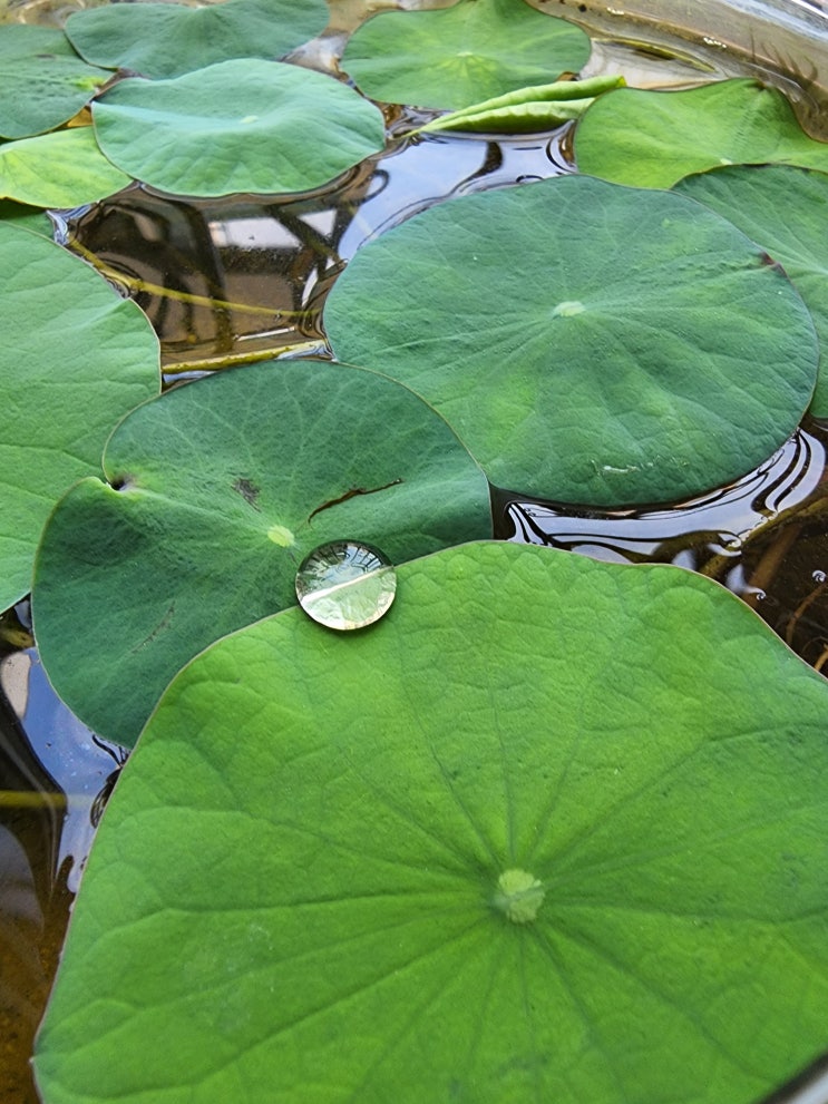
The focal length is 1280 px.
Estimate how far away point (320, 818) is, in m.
0.140
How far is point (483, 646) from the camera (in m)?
0.152
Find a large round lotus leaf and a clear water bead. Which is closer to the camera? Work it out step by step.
Large round lotus leaf: at (585, 338), depth ≈ 18.6 cm
Clear water bead: at (346, 585), depth ≈ 15.6 cm
Comparison: 15.6 < 18.6
Answer: clear water bead
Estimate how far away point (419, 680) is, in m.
0.149
